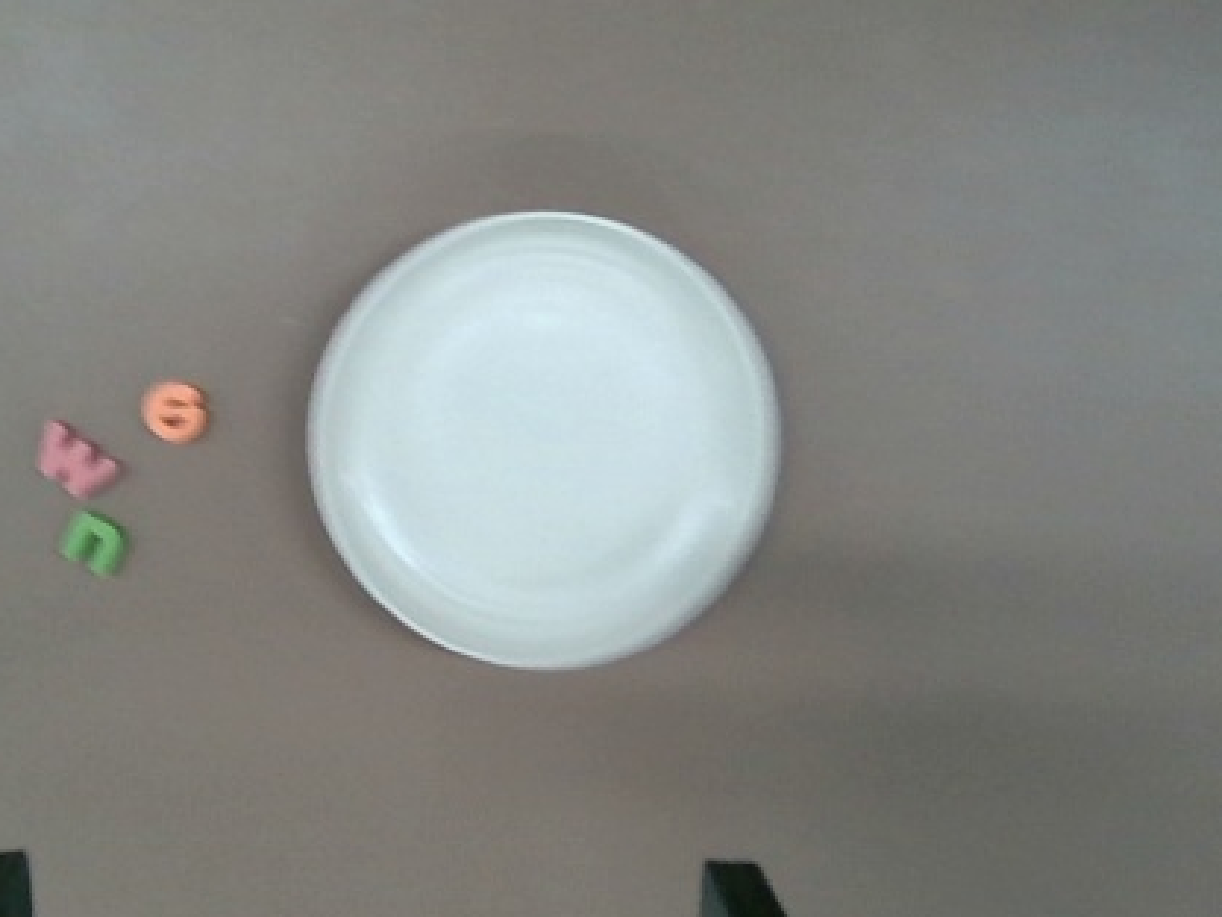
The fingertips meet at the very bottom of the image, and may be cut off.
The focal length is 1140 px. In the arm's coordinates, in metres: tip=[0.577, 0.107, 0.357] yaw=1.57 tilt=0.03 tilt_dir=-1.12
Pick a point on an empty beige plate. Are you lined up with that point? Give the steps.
Empty beige plate: at (544, 439)
Going straight down, the gripper lands at: (441, 502)
Offset right in the picture ≈ 0.047 m
Offset up in the picture ≈ 0.028 m
Picture right, in the arm's axes = (cos(yaw), sin(yaw)) = (cos(1.57), sin(1.57)) = (0.001, 1.000)
Picture up, in the arm's axes = (-sin(yaw), cos(yaw)) = (-1.000, 0.001)
Move = offset right × picture right + offset up × picture up = 0.047 × (0.001, 1.000) + 0.028 × (-1.000, 0.001) = (-0.028, 0.047) m
Target = tip + move = (0.577, 0.107) + (-0.028, 0.047) = (0.549, 0.154) m
Length of the move = √((-0.028)² + 0.047²) = 0.055 m
Lined up (within 0.02 m)? 0.055 ≥ 0.02, so no
